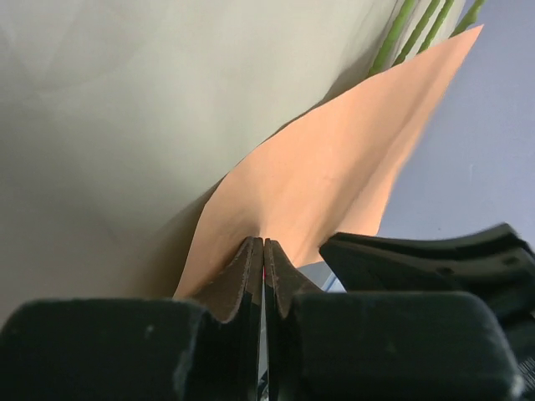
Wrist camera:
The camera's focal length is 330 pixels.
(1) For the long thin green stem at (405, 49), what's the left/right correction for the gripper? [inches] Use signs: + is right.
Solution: 3.7
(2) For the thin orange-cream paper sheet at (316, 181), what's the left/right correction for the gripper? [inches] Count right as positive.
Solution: 1.1
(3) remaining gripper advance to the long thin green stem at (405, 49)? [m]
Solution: 0.130
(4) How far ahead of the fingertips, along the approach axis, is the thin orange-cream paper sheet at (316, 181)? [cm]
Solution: 3.3
